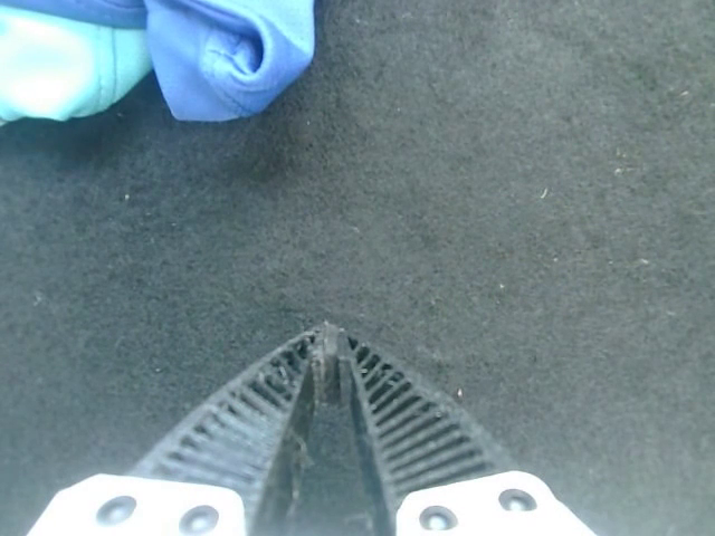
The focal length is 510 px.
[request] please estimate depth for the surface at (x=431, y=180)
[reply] About 14.7 cm from the camera.
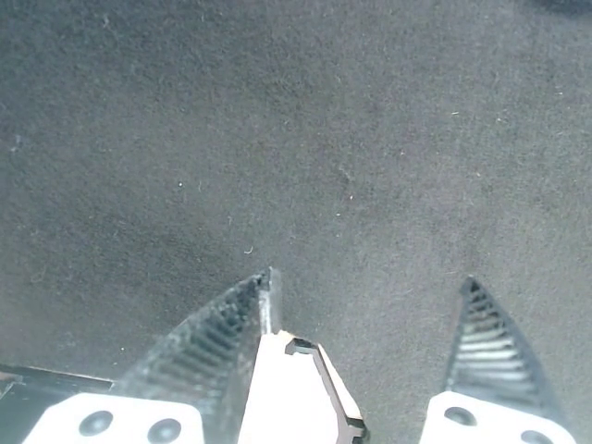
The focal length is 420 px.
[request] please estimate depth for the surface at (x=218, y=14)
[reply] About 17.6 cm from the camera.
